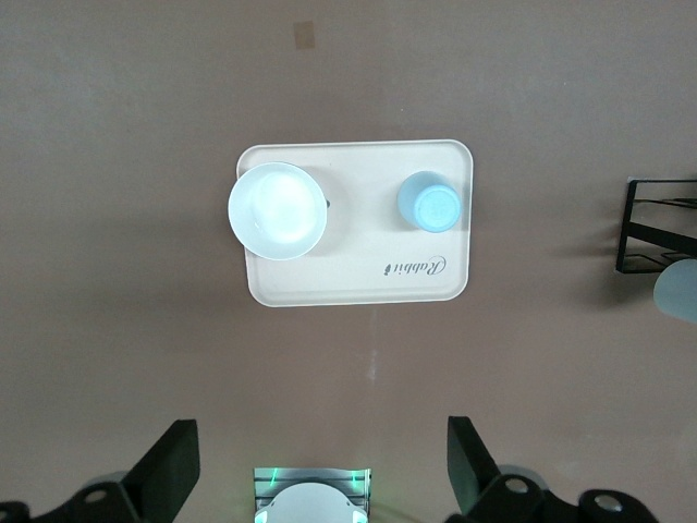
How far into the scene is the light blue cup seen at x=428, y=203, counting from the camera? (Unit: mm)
roughly 477mm

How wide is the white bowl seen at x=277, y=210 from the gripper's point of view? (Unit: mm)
roughly 120mm

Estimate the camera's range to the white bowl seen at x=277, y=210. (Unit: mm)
roughly 547mm

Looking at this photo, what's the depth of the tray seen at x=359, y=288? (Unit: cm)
roughly 60.0cm

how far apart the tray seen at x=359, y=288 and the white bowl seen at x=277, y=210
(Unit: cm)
roughly 15.8cm

